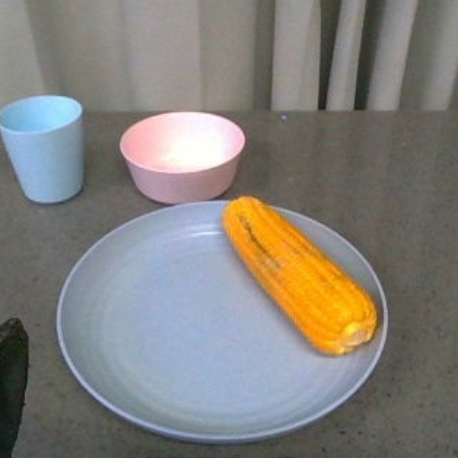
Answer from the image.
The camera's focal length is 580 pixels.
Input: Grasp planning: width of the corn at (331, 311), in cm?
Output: 4.7 cm
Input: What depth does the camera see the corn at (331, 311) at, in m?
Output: 0.371 m
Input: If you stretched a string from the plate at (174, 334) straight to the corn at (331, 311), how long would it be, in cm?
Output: 11.2 cm
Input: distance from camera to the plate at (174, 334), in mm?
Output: 407 mm
